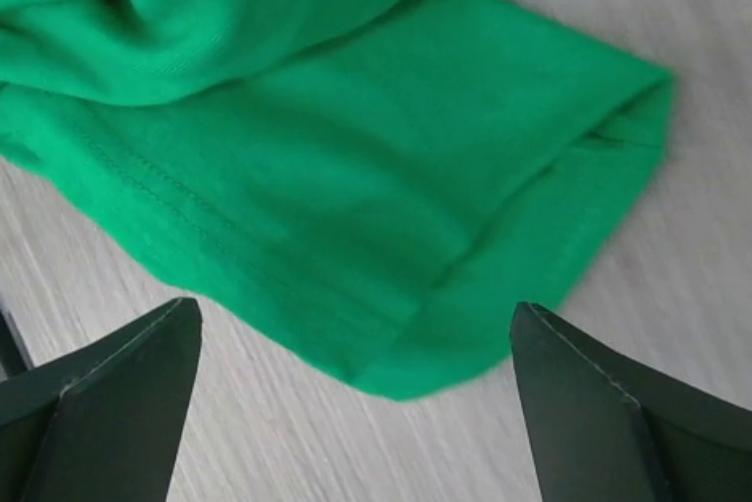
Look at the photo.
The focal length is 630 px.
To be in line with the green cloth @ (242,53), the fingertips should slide 1 inch left.
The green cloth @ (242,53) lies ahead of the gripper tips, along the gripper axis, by 2 inches.
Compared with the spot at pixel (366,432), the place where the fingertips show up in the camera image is higher.
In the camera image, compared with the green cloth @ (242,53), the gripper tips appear lower.
